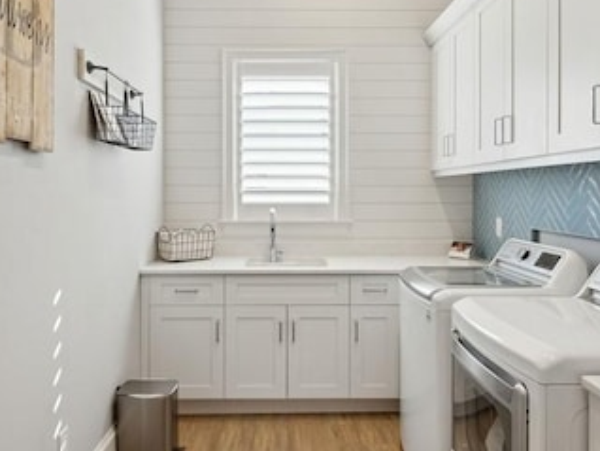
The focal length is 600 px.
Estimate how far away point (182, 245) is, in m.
3.757
